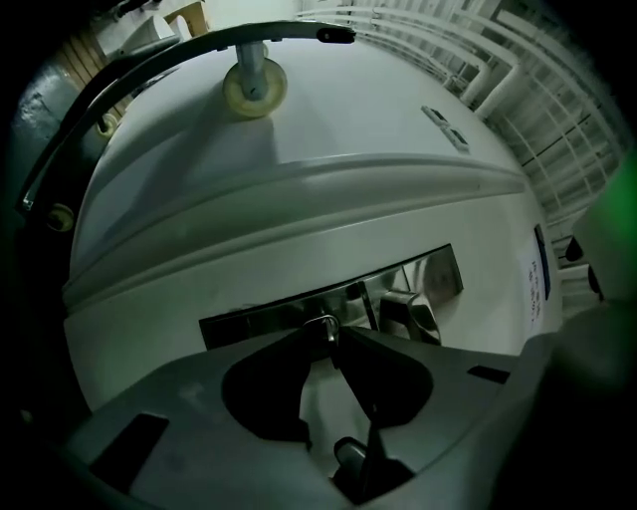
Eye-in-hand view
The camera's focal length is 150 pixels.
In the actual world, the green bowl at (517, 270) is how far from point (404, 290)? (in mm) Green bowl not visible
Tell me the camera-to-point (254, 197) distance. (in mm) 176 millimetres
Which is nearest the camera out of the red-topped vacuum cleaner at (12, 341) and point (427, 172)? No red-topped vacuum cleaner visible
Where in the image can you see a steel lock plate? (268, 317)
